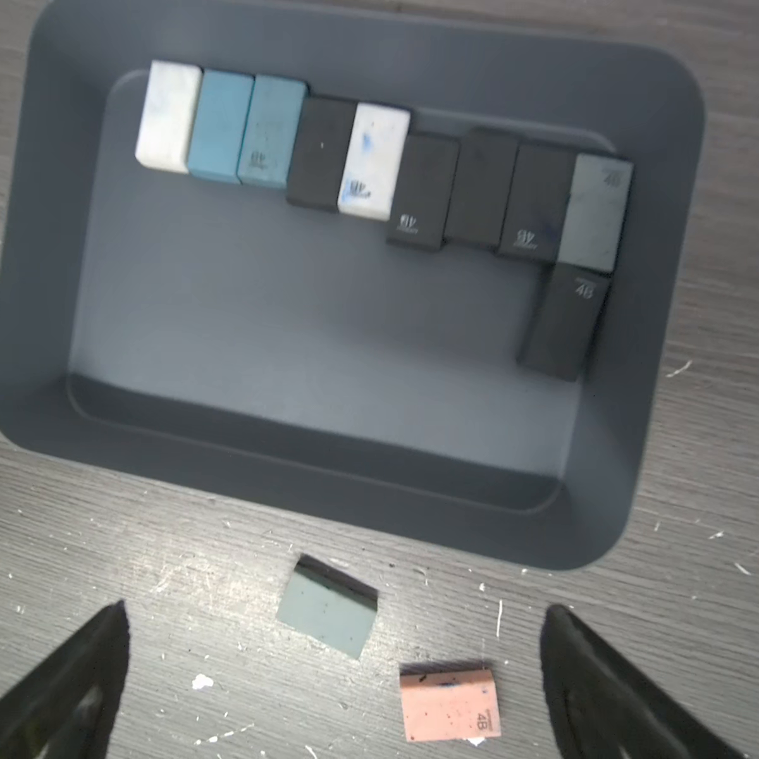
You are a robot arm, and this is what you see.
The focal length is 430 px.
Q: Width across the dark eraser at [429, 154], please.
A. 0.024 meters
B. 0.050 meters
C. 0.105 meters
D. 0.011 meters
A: A
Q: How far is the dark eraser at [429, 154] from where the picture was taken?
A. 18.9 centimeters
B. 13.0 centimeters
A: A
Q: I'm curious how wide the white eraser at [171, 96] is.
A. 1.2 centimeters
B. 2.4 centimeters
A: B
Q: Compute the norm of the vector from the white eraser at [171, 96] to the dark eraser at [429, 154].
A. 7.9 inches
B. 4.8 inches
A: B
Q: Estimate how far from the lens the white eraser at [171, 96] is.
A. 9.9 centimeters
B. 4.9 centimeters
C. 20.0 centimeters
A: C
